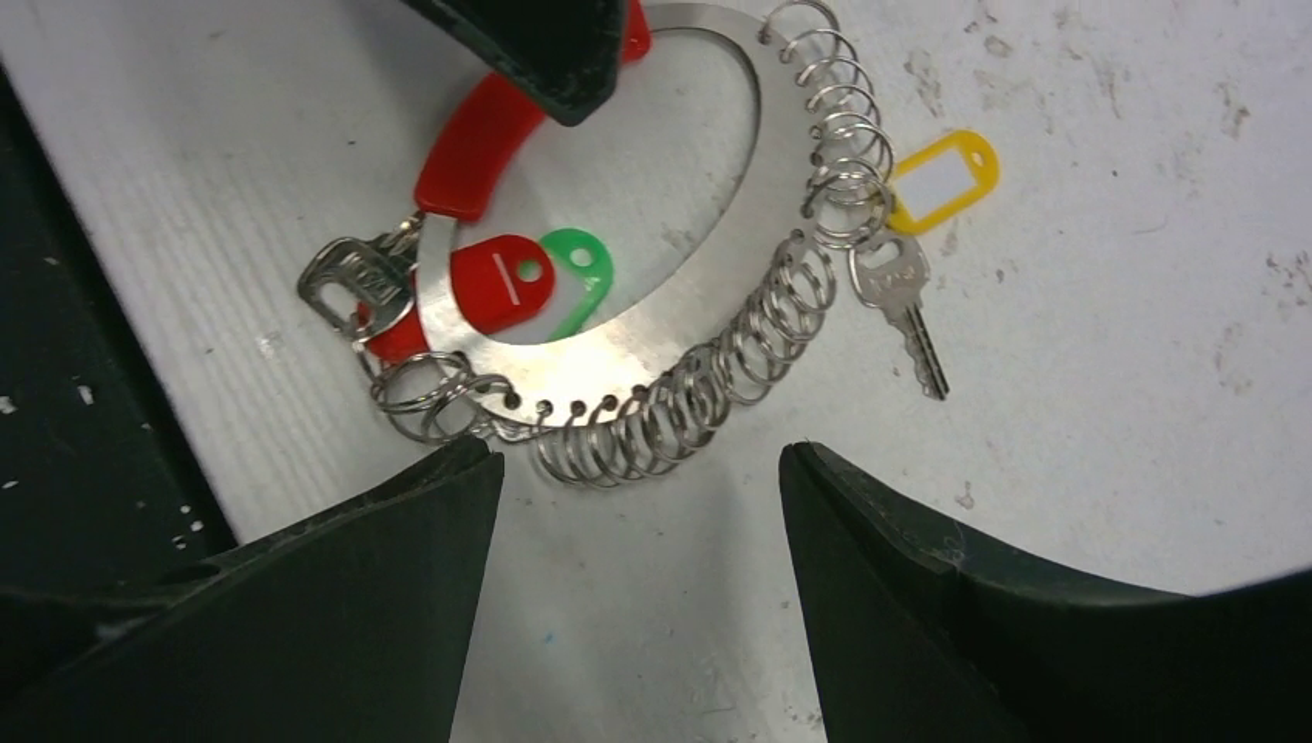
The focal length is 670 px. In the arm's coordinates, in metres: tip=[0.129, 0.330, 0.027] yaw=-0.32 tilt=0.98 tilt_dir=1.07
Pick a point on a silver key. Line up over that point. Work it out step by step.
Silver key: at (890, 282)
Spot straight below the gripper: (613, 449)
Offset right in the image ≈ 0.083 m
Offset up in the image ≈ 0.049 m
Image right, in the arm's axes = (cos(yaw), sin(yaw)) = (cos(-0.32), sin(-0.32)) = (0.949, -0.315)
Image up, in the arm's axes = (-sin(yaw), cos(yaw)) = (0.315, 0.949)
Move = offset right · image right + offset up · image up = 0.083 · (0.949, -0.315) + 0.049 · (0.315, 0.949) = (0.094, 0.020) m
Target = tip + move = (0.129, 0.330) + (0.094, 0.020) = (0.223, 0.350) m
Distance to move = √(0.094² + 0.020²) = 0.096 m
Lined up before the move (within 0.02 m)? 0.096 ≥ 0.02, so no
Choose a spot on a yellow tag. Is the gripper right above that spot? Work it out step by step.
Yellow tag: at (944, 177)
Spot straight below the gripper: (613, 449)
Offset right in the image ≈ 0.104 m
Offset up in the image ≈ 0.083 m
Image right, in the arm's axes = (cos(yaw), sin(yaw)) = (cos(-0.32), sin(-0.32)) = (0.949, -0.315)
Image up, in the arm's axes = (-sin(yaw), cos(yaw)) = (0.315, 0.949)
Move = offset right · image right + offset up · image up = 0.104 · (0.949, -0.315) + 0.083 · (0.315, 0.949) = (0.125, 0.046) m
Target = tip + move = (0.129, 0.330) + (0.125, 0.046) = (0.254, 0.376) m
Distance to move = √(0.125² + 0.046²) = 0.133 m
Lined up (within 0.02 m)? 0.133 ≥ 0.02, so no
